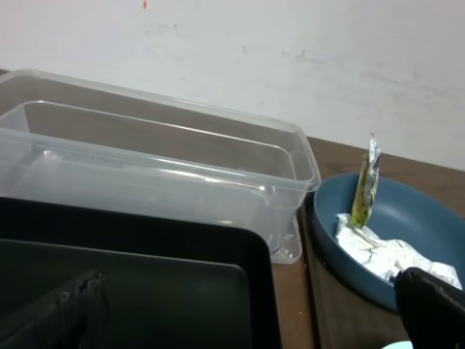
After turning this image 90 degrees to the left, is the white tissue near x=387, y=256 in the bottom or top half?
top

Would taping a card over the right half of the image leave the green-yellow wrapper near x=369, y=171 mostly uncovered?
no

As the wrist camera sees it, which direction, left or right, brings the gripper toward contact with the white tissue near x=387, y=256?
right

